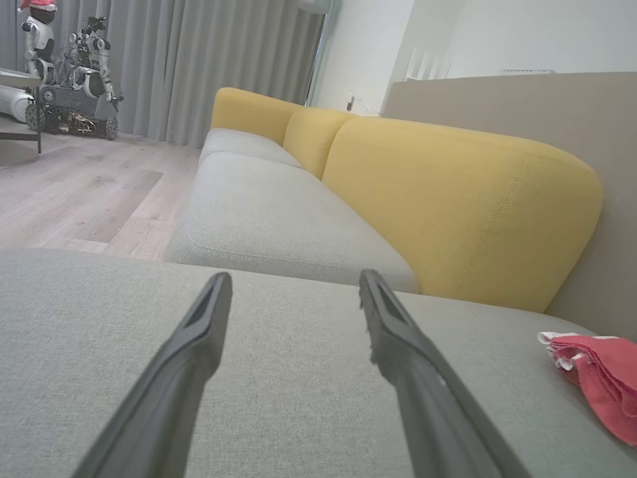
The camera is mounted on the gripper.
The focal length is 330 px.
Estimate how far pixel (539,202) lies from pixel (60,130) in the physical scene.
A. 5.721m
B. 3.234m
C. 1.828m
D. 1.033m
B.

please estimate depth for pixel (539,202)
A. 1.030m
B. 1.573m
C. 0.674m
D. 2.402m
C.

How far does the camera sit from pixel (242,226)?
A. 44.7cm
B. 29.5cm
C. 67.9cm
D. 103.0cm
C.

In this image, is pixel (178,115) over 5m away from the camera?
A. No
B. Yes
A.

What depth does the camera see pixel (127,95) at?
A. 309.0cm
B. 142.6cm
A.

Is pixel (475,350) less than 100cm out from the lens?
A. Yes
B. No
A.

